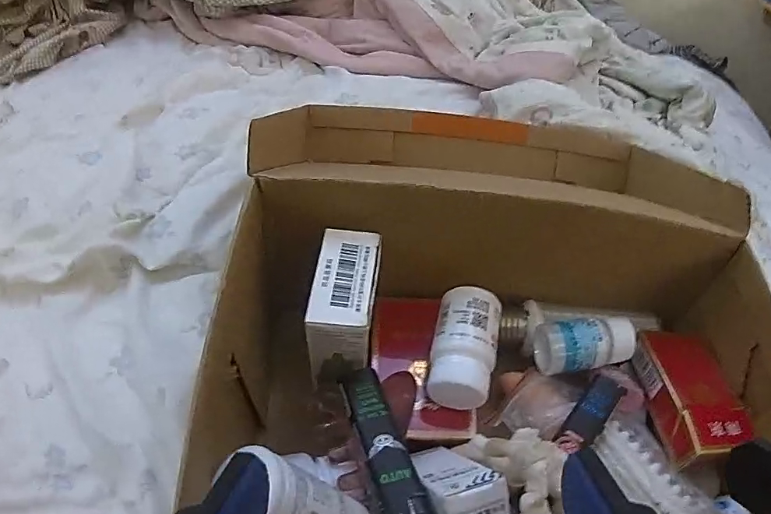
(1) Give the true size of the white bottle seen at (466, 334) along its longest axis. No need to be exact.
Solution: Approx. 6 cm
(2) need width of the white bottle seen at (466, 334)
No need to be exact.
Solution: Approx. 3 cm
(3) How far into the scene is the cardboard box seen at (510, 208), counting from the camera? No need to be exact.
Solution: Approx. 22 cm
